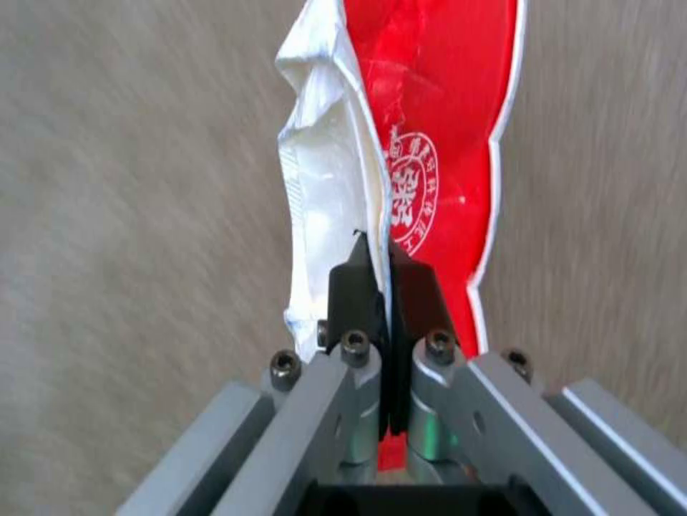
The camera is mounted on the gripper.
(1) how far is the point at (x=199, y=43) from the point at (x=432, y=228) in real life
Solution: approx. 0.208 metres
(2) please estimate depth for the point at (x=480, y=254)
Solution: approx. 0.158 metres
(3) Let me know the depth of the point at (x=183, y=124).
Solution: approx. 0.251 metres
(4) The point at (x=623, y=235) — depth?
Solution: approx. 0.156 metres
